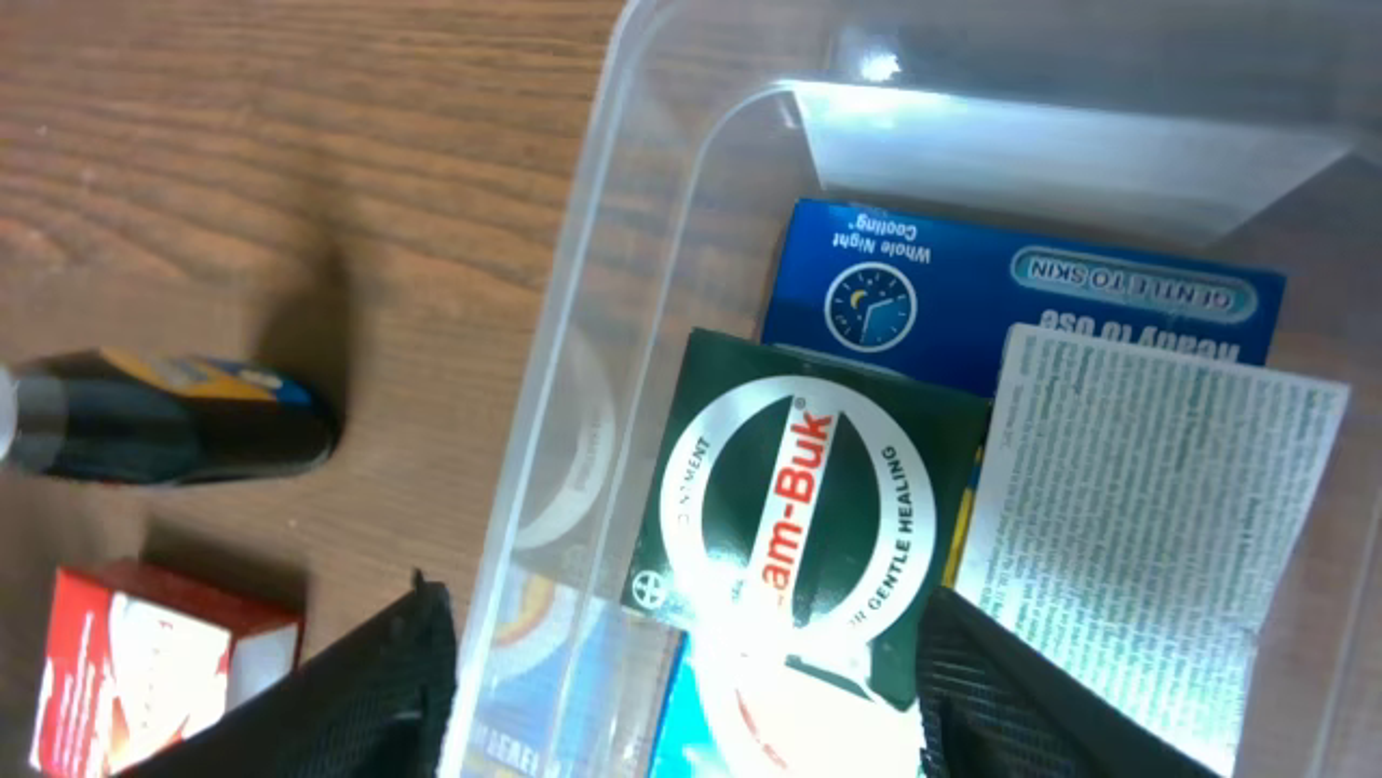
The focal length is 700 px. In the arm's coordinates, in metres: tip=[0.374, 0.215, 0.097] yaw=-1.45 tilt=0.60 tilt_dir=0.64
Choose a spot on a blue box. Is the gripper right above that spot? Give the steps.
Blue box: pixel (903, 290)
Spot straight below the gripper: (767, 575)
Gap right in the image ≈ 0.027 m
Gap up in the image ≈ 0.060 m
Image right, in the arm's axes = (cos(yaw), sin(yaw)) = (cos(-1.45), sin(-1.45)) = (0.121, -0.993)
Image up, in the arm's axes = (-sin(yaw), cos(yaw)) = (0.993, 0.121)
Move = gap right × image right + gap up × image up = 0.027 × (0.121, -0.993) + 0.060 × (0.993, 0.121) = (0.063, -0.020) m
Goal = tip + move = (0.374, 0.215) + (0.063, -0.020) = (0.437, 0.195) m
Length of the move = √(0.063² + (-0.020)²) = 0.066 m
Lined up (within 0.02 m)? 0.066 ≥ 0.02, so no
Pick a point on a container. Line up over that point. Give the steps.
Container: pixel (895, 78)
Spot straight below the gripper: (767, 575)
Gap right in the image ≈ 0.027 m
Gap up in the image ≈ 0.089 m
Image right, in the arm's axes = (cos(yaw), sin(yaw)) = (cos(-1.45), sin(-1.45)) = (0.121, -0.993)
Image up, in the arm's axes = (-sin(yaw), cos(yaw)) = (0.993, 0.121)
Move = gap right × image right + gap up × image up = 0.027 × (0.121, -0.993) + 0.089 × (0.993, 0.121) = (0.092, -0.016) m
Goal = tip + move = (0.374, 0.215) + (0.092, -0.016) = (0.466, 0.199) m
Length of the move = √(0.092² + (-0.016)²) = 0.093 m
Lined up before the move (within 0.02 m)? 0.093 ≥ 0.02, so no
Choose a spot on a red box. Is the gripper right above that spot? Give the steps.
Red box: pixel (169, 649)
Spot straight below the gripper: (767, 575)
Gap right in the image ≈ -0.206 m
Gap up in the image ≈ -0.043 m
Image right, in the arm's axes = (cos(yaw), sin(yaw)) = (cos(-1.45), sin(-1.45)) = (0.121, -0.993)
Image up, in the arm's axes = (-sin(yaw), cos(yaw)) = (0.993, 0.121)
Move = gap right × image right + gap up × image up = -0.206 × (0.121, -0.993) + (-0.043) × (0.993, 0.121) = (-0.068, 0.199) m
Goal = tip + move = (0.374, 0.215) + (-0.068, 0.199) = (0.306, 0.414) m
Length of the move = √((-0.068)² + 0.199²) = 0.210 m
Lined up (within 0.02 m)? 0.210 ≥ 0.02, so no
